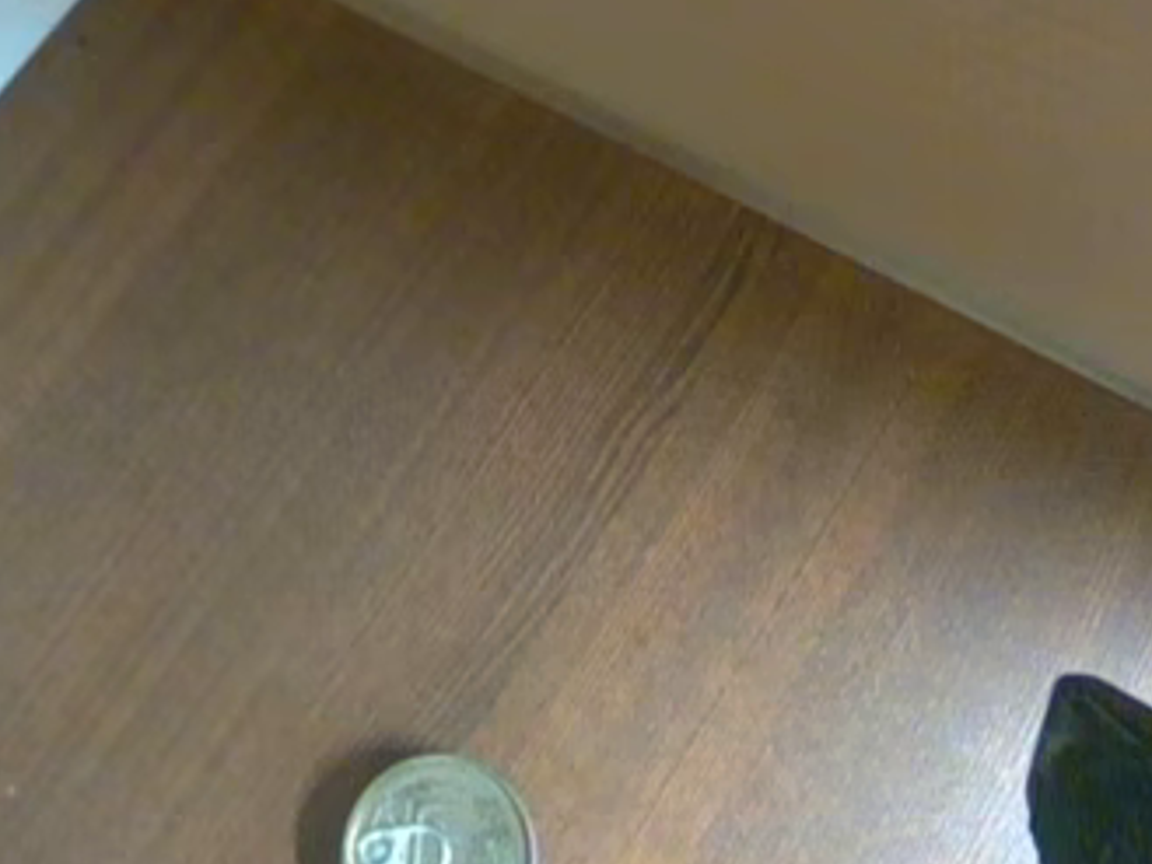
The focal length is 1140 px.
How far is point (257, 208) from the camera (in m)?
0.599
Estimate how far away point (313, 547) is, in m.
0.528
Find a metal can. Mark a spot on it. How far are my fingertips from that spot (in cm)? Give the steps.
Where the fingertips would meet: at (450, 738), depth ≈ 9.5 cm
Metal can: at (442, 851), depth ≈ 44.4 cm
Ahead = object depth - fingertip depth = 44.4 - 9.5 = 34.9 cm
Right of the fingertips ≈ -0.3 cm
Down from the fingertips ≈ 17.3 cm
Distance = sqrt(ahead^2 + right^2 + down^2) = sqrt(34.9^2 + (-0.3)^2 + 17.3^2) = 39.0 cm
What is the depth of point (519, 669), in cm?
49.5
